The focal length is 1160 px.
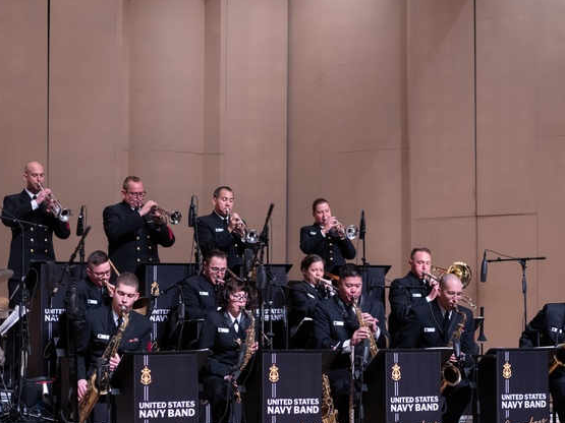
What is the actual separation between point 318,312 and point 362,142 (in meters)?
4.58

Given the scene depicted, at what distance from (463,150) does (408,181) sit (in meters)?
0.68

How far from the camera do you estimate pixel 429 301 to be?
8602 millimetres

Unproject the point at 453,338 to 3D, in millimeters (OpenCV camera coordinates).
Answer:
(1243, 921, 8388)

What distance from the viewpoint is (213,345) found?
783cm

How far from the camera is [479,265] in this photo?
11992 millimetres

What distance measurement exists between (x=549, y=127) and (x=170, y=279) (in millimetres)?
4508

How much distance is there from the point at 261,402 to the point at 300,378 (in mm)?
377

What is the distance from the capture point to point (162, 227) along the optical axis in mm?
9541

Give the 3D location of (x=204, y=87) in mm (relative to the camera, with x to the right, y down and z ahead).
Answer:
(-861, -1359, 12834)

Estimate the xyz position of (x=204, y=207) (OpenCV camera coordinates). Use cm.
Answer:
(-85, -4, 1267)

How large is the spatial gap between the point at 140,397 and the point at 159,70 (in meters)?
6.32

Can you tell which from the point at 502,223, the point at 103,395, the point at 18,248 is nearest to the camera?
the point at 103,395

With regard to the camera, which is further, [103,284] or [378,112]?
[378,112]

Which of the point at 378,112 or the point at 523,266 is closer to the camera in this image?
the point at 523,266

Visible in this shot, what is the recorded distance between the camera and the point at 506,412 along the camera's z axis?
773 cm

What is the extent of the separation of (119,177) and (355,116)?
260 centimetres

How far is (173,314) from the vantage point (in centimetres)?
860

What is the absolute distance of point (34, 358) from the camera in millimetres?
9095

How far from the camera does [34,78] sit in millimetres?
11965

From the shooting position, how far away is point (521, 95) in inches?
462

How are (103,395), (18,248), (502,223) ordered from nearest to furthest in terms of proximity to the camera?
1. (103,395)
2. (18,248)
3. (502,223)

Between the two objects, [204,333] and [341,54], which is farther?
[341,54]
